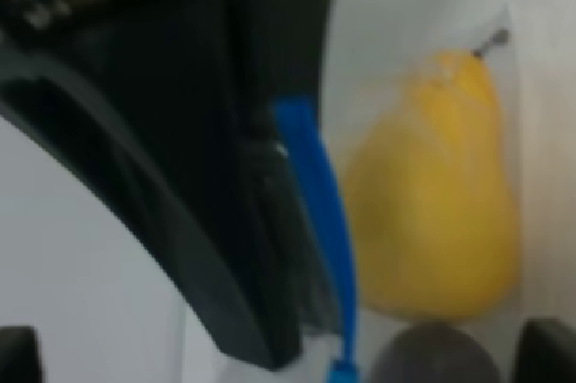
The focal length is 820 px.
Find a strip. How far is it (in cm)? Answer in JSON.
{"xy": [321, 228], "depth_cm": 12.9}
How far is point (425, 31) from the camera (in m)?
0.316
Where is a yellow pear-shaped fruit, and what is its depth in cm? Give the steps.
Pixel: (434, 203)
Opposite edges: (409, 78), (449, 318)
Size in the image = √((449 - 409)² + (318 - 78)²) = 243 px
True size ≈ 7.6 cm
Distance from the camera = focal length × true size / size in the image = 820 × 7.6 / 243 = 25.6 cm
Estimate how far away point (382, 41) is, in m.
0.330
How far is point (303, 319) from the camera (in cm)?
14.6
